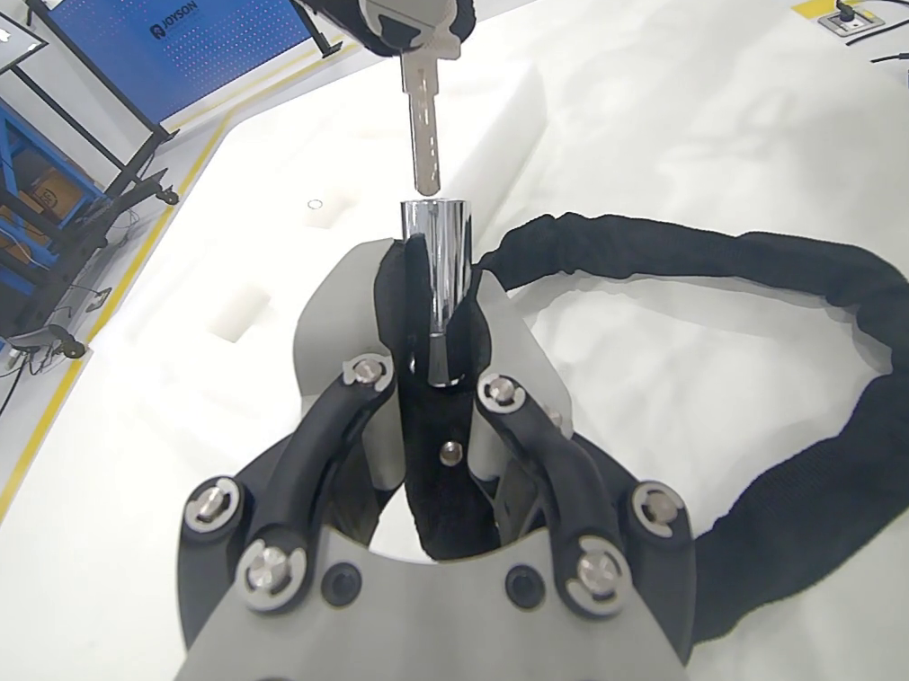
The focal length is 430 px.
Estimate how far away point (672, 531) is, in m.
0.067
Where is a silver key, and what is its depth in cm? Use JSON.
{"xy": [423, 116], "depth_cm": 11.2}
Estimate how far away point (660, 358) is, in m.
0.179
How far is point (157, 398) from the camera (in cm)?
21.7
